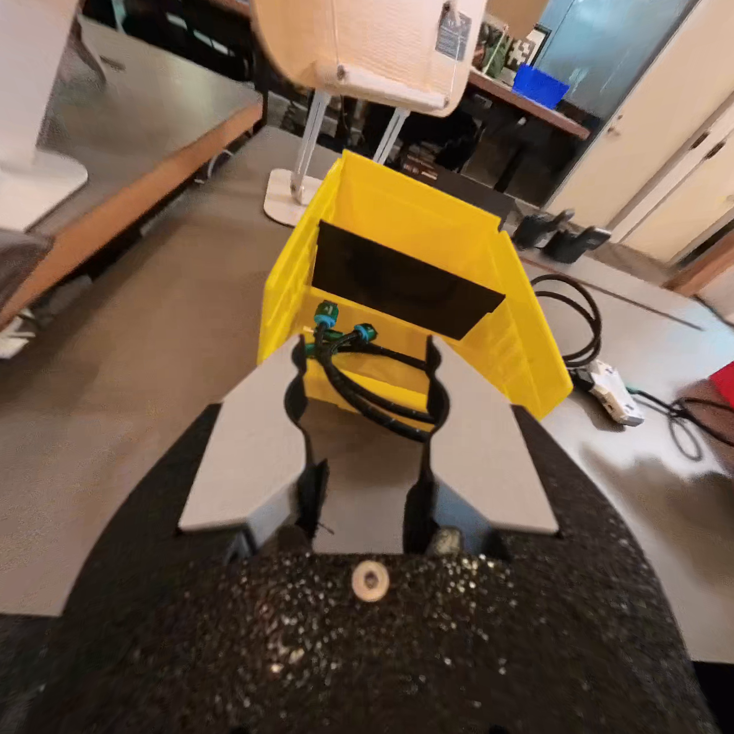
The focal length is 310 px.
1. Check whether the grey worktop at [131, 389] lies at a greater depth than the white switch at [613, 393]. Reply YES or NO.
NO.
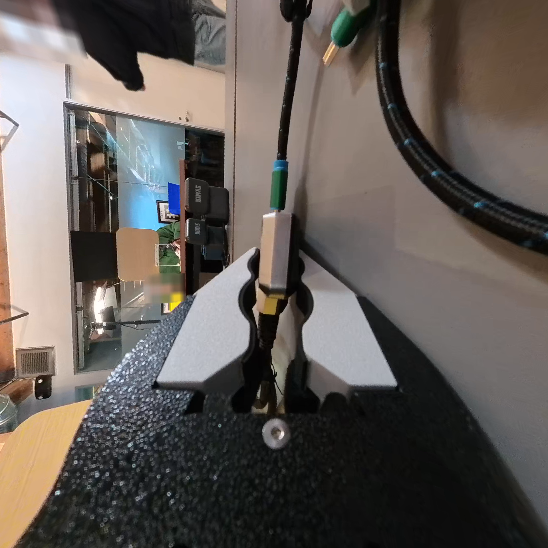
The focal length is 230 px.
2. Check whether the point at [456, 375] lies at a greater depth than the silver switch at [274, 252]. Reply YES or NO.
NO.
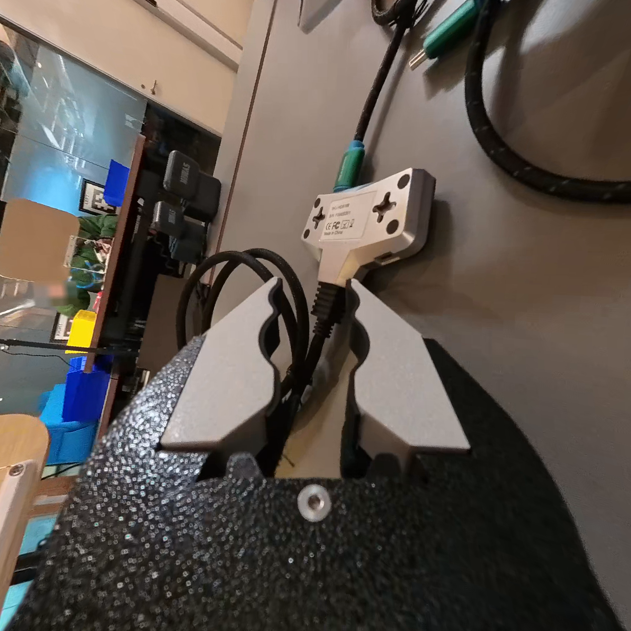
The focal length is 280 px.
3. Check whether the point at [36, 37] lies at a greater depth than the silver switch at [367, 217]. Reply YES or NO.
YES.
